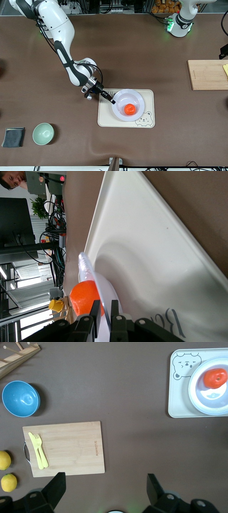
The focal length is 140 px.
how far away is the spot at (173, 228) from the camera in this shot
I need it in meters. Number only. -> 0.117
Who's farther from the camera here, the orange at (85, 297) or the tray at (149, 260)? -> orange
How far off is the spot at (54, 235) from whoever took this picture in meters? Number only. -> 0.659
What's the depth to the spot at (220, 210) in meters? Number only. -> 0.089
